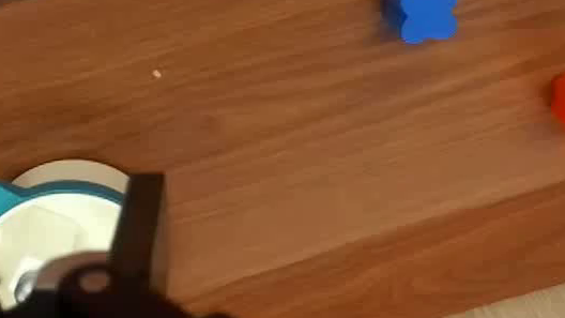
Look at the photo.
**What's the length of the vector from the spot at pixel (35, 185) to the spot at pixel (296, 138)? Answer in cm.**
18.2

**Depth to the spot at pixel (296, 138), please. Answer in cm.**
55.9

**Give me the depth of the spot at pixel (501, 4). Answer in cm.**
53.9

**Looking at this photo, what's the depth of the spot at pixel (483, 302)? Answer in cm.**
65.6

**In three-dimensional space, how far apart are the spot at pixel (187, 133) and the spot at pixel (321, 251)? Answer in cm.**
14.5

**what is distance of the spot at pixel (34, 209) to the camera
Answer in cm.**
49.8

